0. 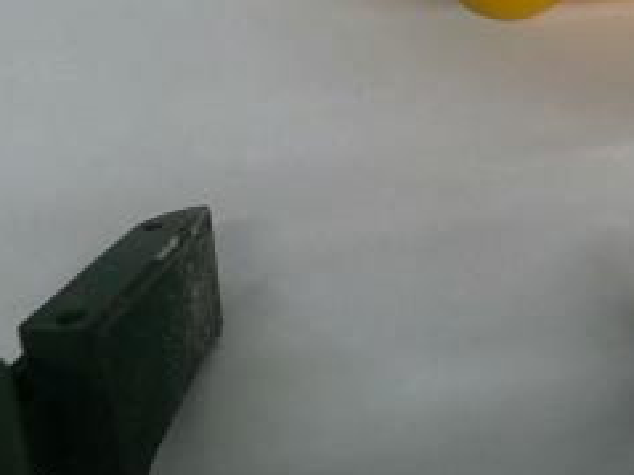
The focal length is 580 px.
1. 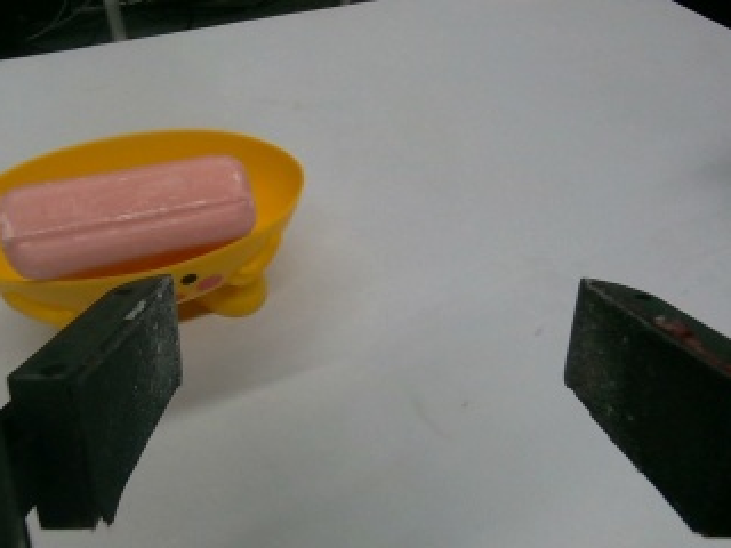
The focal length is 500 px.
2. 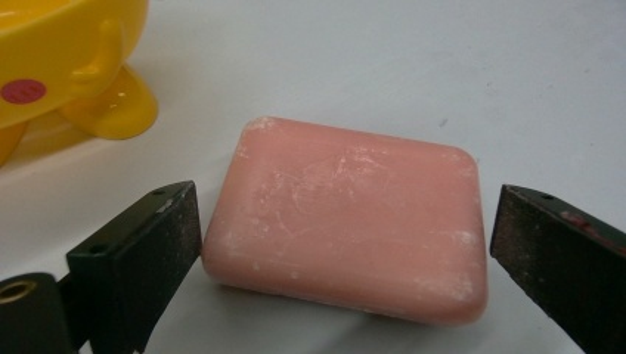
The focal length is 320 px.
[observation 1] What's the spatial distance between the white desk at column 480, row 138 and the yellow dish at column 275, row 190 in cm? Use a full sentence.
A straight line from the white desk at column 480, row 138 to the yellow dish at column 275, row 190 would be 16.9 cm long.
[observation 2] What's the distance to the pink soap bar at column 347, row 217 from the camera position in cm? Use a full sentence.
By my estimate, the pink soap bar at column 347, row 217 is 8.7 cm from the camera.
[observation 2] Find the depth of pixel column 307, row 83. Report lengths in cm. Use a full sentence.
Looking through the camera, pixel column 307, row 83 is about 15.0 cm away.
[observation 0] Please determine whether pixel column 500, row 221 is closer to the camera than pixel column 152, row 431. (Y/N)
N
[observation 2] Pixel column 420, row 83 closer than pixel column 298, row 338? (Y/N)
N
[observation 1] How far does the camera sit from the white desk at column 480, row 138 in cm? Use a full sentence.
The depth at the white desk at column 480, row 138 is 32.2 cm.
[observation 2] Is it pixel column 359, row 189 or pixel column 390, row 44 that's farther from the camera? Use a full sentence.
Of the pair pixel column 359, row 189 and pixel column 390, row 44, the one farther out is pixel column 390, row 44.
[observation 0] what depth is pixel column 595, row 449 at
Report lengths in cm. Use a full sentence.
Pixel column 595, row 449 appears at a camera distance of 9.0 cm.
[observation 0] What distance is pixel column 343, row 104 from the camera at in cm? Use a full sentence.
Measured from the camera, pixel column 343, row 104 is 12.4 cm away.
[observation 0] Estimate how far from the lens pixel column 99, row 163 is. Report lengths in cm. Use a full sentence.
The range from the camera to pixel column 99, row 163 is 12.5 cm.
